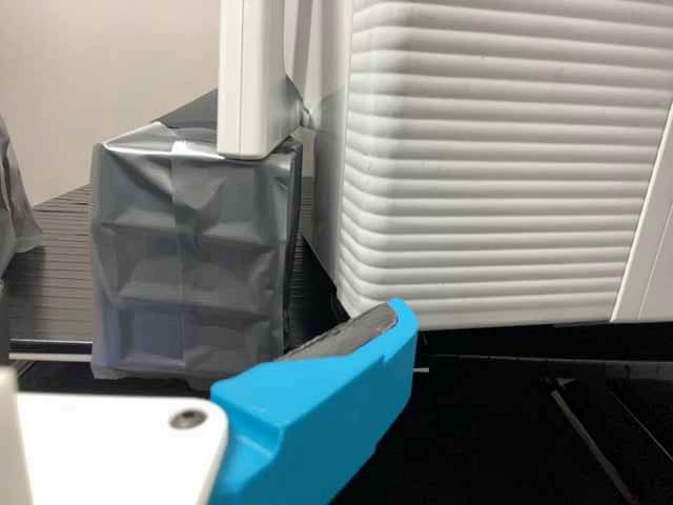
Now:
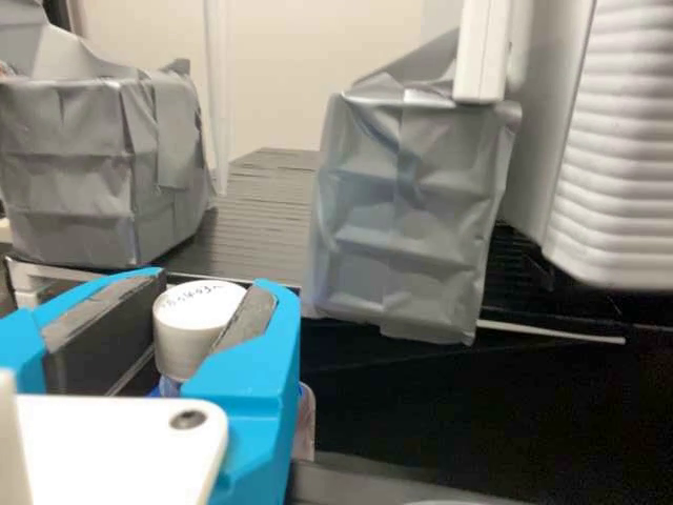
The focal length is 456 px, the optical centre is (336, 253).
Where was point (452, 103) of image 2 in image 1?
[221, 156]
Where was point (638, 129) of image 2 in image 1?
[384, 187]
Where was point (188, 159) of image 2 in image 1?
out of view
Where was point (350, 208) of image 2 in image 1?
[134, 263]
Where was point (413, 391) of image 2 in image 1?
hidden
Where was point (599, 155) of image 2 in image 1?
[360, 209]
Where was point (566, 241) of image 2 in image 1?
[347, 288]
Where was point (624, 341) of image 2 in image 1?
[428, 370]
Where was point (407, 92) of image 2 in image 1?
[176, 143]
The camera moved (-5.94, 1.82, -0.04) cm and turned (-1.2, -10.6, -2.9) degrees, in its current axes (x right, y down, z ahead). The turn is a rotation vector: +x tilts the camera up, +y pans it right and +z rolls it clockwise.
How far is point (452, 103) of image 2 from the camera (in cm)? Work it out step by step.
Match in image 1: (221, 156)
Lens distortion: small
With the camera's turn undone = (221, 156) rotated by (1.2, 10.6, 2.9) degrees = (312, 145)
Parallax in x = 312 − 452 = -140 px
Pixels from centre = 312 − 336 = -24 px
Depth = (focal length × move right − pixels from centre × move ahead) ÷ parallax = (456 × (-5.94) − (-24) × (-0.04)) ÷ (-140) = (-2708.64 − 0.96) ÷ (-140) = -2709.6 ÷ (-140) = 19.4 cm
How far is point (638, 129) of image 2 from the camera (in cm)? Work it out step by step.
Match in image 1: (384, 187)
Lens distortion: small
With the camera's turn undone = (384, 187) rotated by (1.2, 10.6, 2.9) degrees = (476, 179)
Parallax in x = 476 − 638 = -162 px
Pixels from centre = 476 − 336 = 140 px
Depth = (focal length × move right − pixels from centre × move ahead) ÷ parallax = (456 × (-5.94) − 140 × (-0.04)) ÷ (-162) = (-2708.64 − (-5.6)) ÷ (-162) = -2703.04 ÷ (-162) = 16.7 cm
